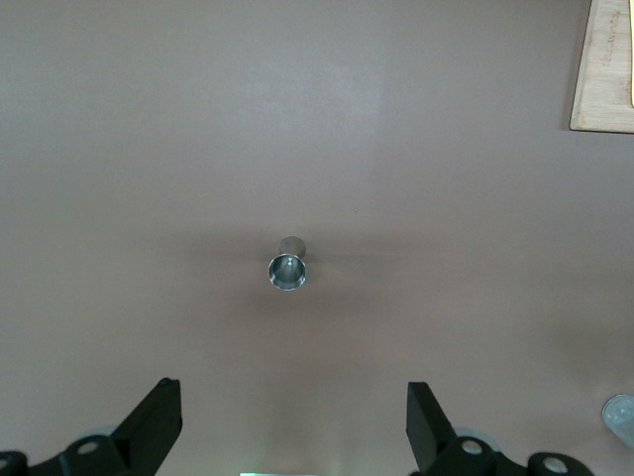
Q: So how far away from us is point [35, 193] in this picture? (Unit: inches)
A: 22.0
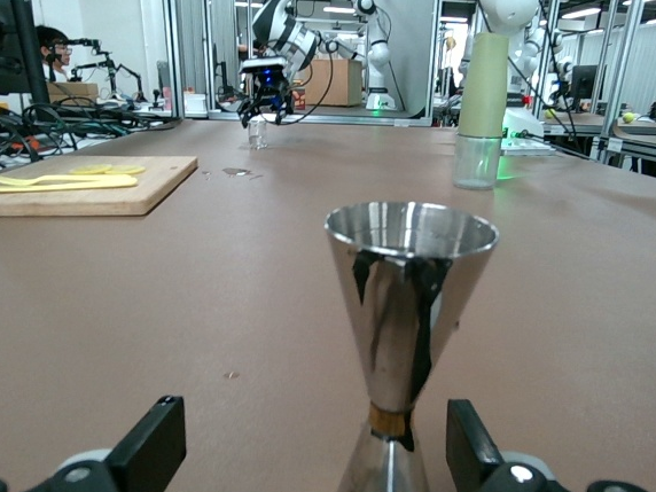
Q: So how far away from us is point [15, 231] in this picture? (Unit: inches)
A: 18.1
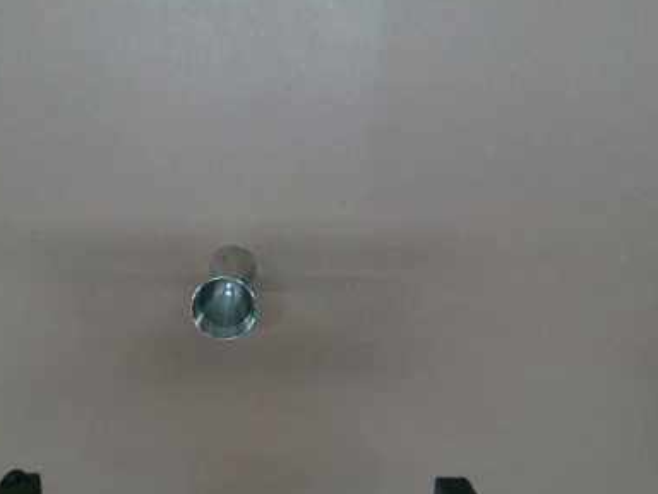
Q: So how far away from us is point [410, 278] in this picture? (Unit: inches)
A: 23.9
